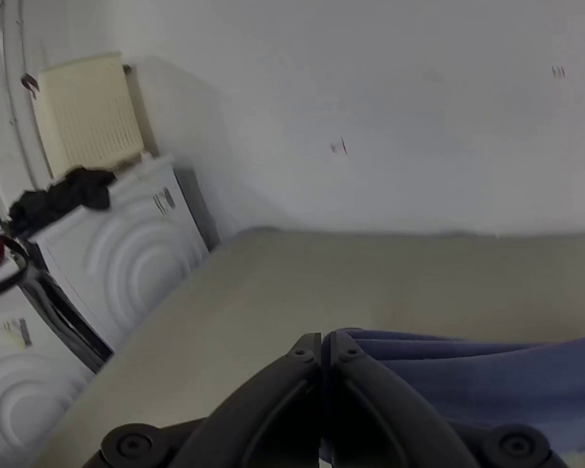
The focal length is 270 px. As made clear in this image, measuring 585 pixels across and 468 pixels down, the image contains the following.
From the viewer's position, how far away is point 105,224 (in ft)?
2.30

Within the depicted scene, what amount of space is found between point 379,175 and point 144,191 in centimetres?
76.5

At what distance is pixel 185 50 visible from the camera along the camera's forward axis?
78.4cm

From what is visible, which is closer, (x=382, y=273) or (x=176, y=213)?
(x=382, y=273)

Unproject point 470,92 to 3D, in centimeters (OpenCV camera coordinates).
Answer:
(44.2, -35.5, 51.7)

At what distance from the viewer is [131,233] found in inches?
31.09

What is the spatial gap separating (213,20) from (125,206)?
0.66 meters

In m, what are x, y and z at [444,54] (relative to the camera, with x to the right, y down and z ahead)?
(0.366, -0.444, 0.494)

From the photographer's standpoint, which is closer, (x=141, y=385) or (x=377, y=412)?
(x=377, y=412)

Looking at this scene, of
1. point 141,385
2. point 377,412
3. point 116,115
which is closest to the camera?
point 377,412

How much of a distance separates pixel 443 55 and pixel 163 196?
3.207 ft

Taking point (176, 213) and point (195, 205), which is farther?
point (195, 205)

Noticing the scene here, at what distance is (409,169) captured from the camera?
708 mm

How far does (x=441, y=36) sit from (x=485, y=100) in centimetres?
19.8

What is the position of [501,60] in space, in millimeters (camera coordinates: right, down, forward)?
(500, -426, 431)

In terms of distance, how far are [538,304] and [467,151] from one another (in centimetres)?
43.5

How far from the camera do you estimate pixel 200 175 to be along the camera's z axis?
1085mm

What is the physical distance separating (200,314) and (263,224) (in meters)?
0.51

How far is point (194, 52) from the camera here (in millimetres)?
774

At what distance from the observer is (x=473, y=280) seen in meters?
0.51

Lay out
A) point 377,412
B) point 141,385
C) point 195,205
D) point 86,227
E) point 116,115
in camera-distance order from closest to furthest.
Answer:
point 377,412, point 141,385, point 86,227, point 116,115, point 195,205

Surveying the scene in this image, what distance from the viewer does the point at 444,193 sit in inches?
27.41

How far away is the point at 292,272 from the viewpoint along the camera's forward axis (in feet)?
2.34
